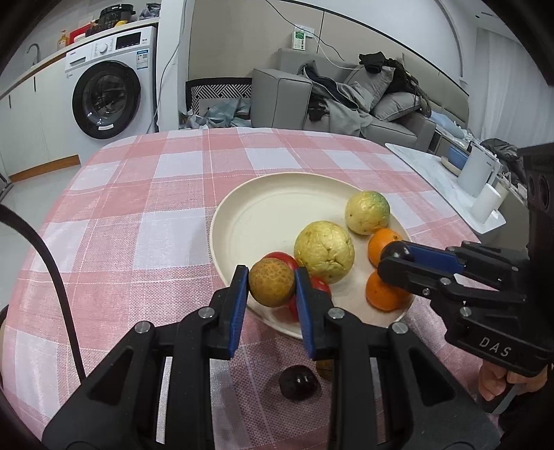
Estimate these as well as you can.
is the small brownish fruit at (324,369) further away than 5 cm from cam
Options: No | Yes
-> Yes
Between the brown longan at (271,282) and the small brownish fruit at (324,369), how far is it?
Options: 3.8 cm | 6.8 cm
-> 6.8 cm
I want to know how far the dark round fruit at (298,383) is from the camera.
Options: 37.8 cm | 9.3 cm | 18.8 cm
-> 9.3 cm
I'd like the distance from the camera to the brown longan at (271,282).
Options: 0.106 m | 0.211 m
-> 0.106 m
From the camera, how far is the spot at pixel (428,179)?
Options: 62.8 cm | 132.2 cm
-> 62.8 cm
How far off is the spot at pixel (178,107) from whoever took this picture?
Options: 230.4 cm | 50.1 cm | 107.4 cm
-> 107.4 cm
